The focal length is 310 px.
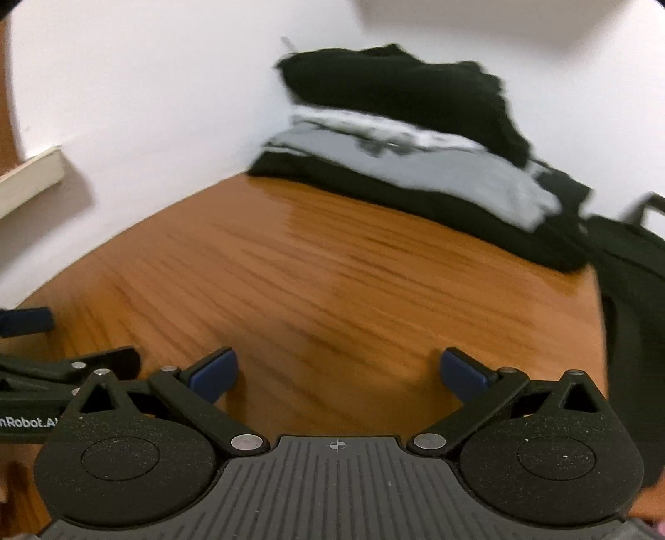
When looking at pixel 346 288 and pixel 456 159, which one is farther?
pixel 456 159

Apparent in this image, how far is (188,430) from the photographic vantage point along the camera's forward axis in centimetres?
5.7

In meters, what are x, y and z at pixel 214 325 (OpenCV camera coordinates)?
(-0.077, 0.027, 0.180)

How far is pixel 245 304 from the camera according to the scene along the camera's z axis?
0.637ft

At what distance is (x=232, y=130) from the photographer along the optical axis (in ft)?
1.066

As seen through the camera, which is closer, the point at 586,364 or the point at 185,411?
the point at 185,411

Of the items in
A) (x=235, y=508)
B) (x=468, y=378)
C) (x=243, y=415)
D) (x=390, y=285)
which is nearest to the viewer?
(x=235, y=508)

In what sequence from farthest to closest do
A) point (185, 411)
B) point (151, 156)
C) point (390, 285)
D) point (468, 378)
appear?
point (151, 156) → point (390, 285) → point (468, 378) → point (185, 411)

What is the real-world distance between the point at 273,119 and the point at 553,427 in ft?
1.405

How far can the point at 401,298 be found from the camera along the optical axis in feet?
0.645

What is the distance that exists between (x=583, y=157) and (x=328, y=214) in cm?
48.4

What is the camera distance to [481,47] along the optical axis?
0.390 metres

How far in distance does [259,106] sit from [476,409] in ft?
1.314

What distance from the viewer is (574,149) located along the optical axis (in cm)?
39.5

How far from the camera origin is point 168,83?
23.0 centimetres

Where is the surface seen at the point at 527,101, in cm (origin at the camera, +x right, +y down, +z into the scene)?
(32.9, -31.9, 40.3)

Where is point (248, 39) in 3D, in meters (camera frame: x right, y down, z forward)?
(-0.112, -0.297, 0.280)

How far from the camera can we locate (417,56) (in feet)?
1.519

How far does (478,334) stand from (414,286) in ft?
0.183

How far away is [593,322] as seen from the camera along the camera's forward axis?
0.558 feet

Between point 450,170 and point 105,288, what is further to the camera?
point 450,170

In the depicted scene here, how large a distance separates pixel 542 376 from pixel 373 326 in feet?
0.346

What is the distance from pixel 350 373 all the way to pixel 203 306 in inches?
4.31
